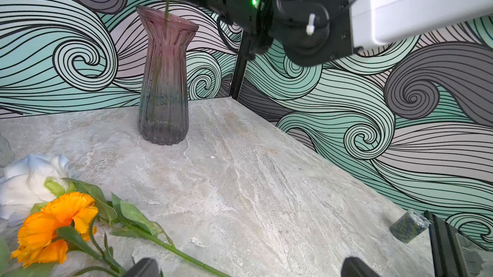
**Horizontally speaking, is the white rose right of the tool tip?**
nope

**Along the tool's pointing axis, how far past the tip is the white rose? A rough figure will do.**
11cm

